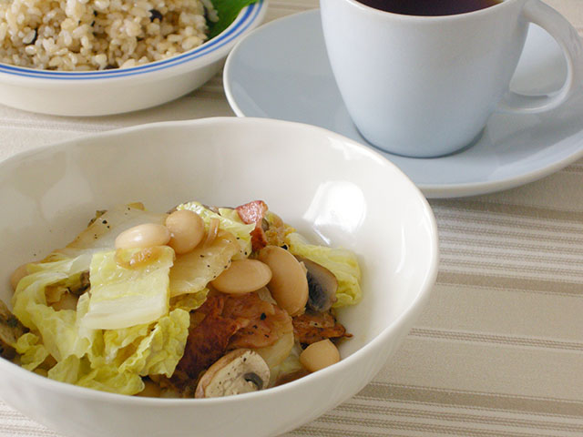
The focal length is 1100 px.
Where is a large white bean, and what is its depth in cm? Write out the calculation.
Pixel: (286, 279)
Opposite edges: (271, 246), (301, 313)
Span in pixels = √((301 − 271)² + (313 − 246)²) = 73 px
Real span ≈ 2.6 cm
Depth = focal length × real span / span in pixels = 1100 × 2.6 / 73 = 39.2 cm
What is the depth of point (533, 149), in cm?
50.5
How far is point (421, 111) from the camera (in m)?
0.49
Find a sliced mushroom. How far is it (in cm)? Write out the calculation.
Pixel: (234, 375)
Opposite edges: (194, 393), (266, 364)
Span in pixels = √((266 − 194)² + (393 − 364)²) = 78 px
Real span ≈ 2.4 cm
Depth = focal length × real span / span in pixels = 1100 × 2.4 / 78 = 33.8 cm
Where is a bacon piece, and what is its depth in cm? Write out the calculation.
Pixel: (230, 329)
Opposite edges: (177, 366), (279, 308)
Span in pixels = √((279 − 177)² + (366 − 308)²) = 117 px
Real span ≈ 3.9 cm
Depth = focal length × real span / span in pixels = 1100 × 3.9 / 117 = 36.7 cm
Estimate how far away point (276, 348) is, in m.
0.37
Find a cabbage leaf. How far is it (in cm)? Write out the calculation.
Pixel: (128, 287)
Opposite edges: (86, 326), (171, 248)
Span in pixels = √((171 − 86)² + (326 − 248)²) = 115 px
Real span ≈ 3.8 cm
Depth = focal length × real span / span in pixels = 1100 × 3.8 / 115 = 36.3 cm
